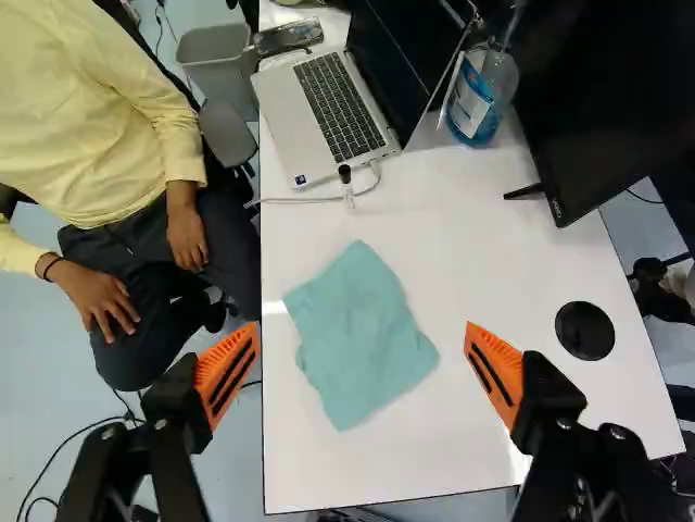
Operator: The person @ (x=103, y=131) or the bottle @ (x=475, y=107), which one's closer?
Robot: the bottle
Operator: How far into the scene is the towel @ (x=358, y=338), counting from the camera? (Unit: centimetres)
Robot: about 39.8 centimetres
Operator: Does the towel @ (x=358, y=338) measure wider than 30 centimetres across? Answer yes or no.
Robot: no
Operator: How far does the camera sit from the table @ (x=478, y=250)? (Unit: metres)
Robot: about 0.441 metres
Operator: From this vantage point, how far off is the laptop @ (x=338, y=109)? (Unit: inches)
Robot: about 20.6 inches
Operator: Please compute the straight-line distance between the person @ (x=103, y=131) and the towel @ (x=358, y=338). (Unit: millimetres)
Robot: about 691 millimetres
